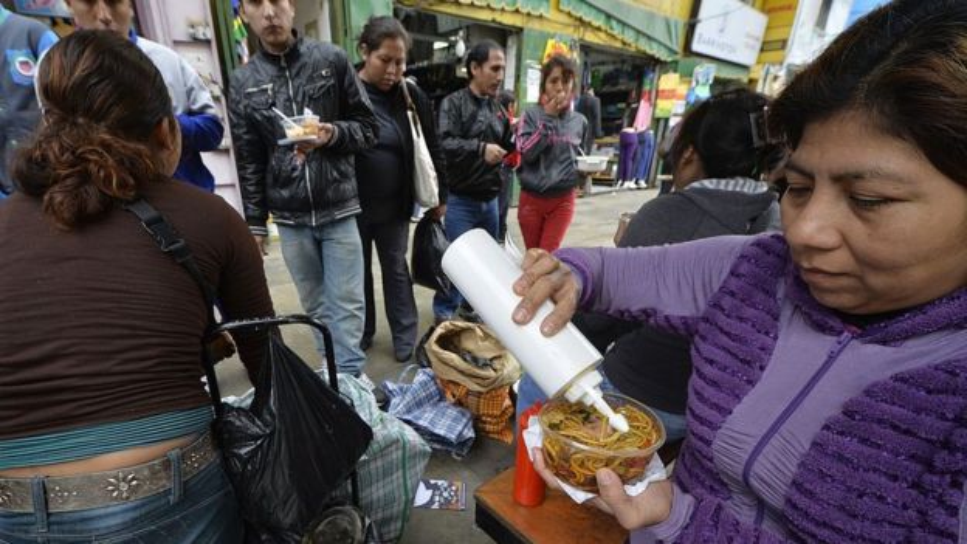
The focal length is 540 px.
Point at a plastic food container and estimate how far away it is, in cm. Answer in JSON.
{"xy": [597, 454], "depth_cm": 55.8}
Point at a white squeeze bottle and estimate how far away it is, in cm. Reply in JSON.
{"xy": [526, 340], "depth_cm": 55.6}
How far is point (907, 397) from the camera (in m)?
0.470
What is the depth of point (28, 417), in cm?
62.9
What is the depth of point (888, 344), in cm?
49.8
